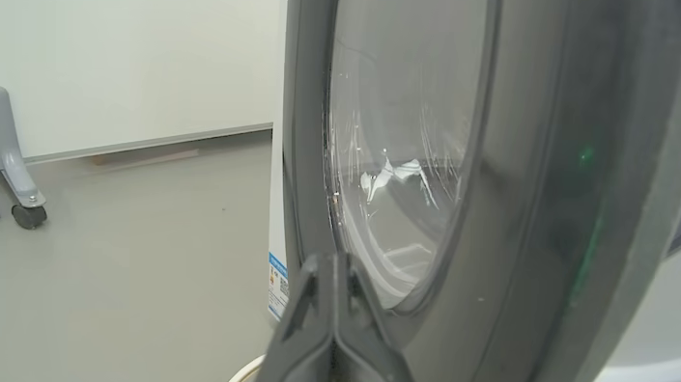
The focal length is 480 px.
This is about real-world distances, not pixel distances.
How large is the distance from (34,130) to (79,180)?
281mm

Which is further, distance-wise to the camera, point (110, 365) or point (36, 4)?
point (36, 4)

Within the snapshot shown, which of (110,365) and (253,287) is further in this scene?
(253,287)

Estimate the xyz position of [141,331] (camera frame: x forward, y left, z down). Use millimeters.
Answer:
(729, 323, 226)

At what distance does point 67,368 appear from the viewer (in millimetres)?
639

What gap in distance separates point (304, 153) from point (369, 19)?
0.143 metres

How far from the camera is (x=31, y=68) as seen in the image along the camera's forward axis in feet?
3.097

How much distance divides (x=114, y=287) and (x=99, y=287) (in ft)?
0.086

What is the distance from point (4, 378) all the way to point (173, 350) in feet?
0.770

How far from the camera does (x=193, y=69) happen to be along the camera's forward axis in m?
1.165

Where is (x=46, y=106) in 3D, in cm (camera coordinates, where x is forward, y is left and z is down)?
(97.4, 60.5, -17.5)

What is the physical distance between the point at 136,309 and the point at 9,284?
10.21 inches

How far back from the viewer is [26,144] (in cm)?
96.0

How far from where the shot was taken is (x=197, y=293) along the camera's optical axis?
0.832 meters

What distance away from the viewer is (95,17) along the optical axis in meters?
1.003

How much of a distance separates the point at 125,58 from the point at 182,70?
0.131 meters

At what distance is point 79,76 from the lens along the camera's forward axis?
1006mm

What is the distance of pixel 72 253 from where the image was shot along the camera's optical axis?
924 mm

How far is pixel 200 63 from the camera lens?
117.0 centimetres

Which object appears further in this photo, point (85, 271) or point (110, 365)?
point (85, 271)

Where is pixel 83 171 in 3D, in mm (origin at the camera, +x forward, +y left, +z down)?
(1231, 677, -53)
